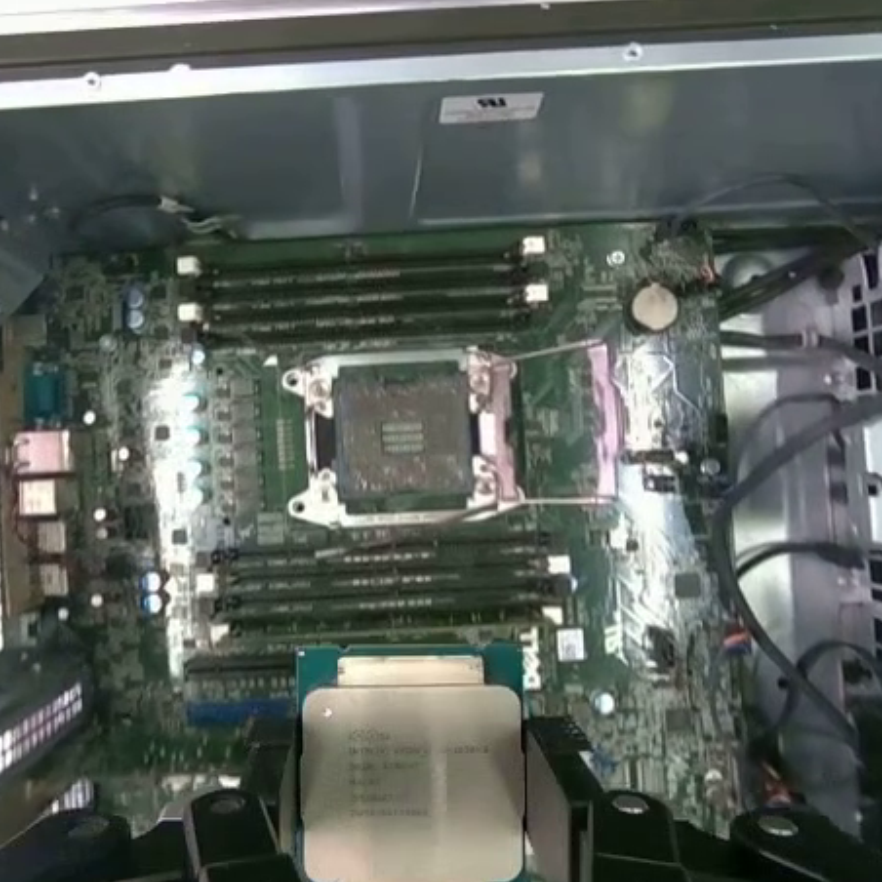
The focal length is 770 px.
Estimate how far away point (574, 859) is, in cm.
10.7
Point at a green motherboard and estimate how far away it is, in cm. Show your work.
Position in the image: (422, 436)
Endpoints: (69, 552), (705, 524)
Apparent size = √((705 − 69)² + (552 − 524)²) = 637 px
True size ≈ 28.1 cm
Distance from the camera = focal length × true size / apparent size = 770 × 28.1 / 637 = 34.0 cm
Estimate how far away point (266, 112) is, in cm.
21.7
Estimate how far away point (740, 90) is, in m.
0.215
